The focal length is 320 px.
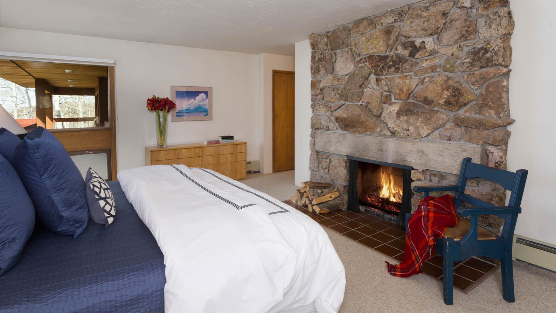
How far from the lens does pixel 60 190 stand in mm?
1570

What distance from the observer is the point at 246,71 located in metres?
6.13

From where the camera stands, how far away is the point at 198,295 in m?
1.30

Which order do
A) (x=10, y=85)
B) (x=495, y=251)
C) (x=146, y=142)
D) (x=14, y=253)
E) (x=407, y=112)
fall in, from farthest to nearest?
(x=146, y=142)
(x=10, y=85)
(x=407, y=112)
(x=495, y=251)
(x=14, y=253)

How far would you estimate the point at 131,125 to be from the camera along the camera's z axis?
5062 mm

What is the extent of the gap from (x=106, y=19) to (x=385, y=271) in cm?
405

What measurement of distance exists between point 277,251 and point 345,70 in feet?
10.3

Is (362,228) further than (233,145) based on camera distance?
No

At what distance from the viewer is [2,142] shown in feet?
5.28

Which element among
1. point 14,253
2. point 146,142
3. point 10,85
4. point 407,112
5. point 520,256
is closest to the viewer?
point 14,253

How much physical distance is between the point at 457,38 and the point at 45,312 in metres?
3.43

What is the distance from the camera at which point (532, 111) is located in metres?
2.53

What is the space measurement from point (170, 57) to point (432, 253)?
477 centimetres

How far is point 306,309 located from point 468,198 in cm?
171

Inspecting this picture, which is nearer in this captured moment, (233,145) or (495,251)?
(495,251)

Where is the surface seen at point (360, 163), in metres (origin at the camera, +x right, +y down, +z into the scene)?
(1.07, 0.09, 4.15)

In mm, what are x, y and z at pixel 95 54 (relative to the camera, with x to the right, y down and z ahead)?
(-2671, -1489, 4684)

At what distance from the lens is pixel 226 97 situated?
5.96 m

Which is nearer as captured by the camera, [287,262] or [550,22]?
[287,262]

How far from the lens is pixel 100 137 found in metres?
4.86

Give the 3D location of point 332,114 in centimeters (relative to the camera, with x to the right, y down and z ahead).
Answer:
(74, -57, 437)

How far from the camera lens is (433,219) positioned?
2332 mm

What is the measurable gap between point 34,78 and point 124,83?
111 cm
